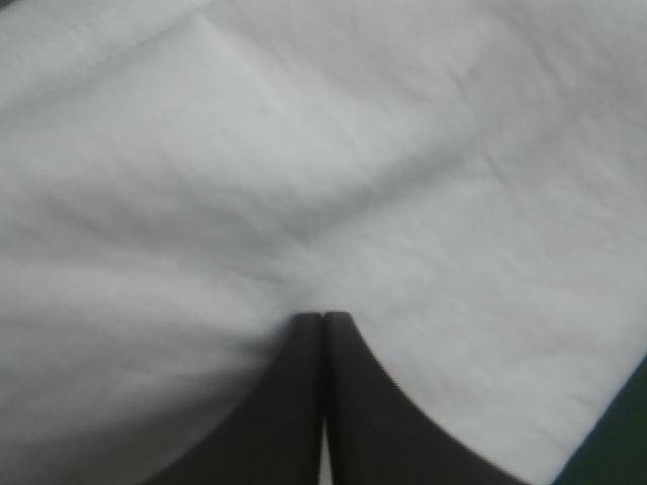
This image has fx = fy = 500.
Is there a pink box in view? No
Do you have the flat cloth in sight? Yes
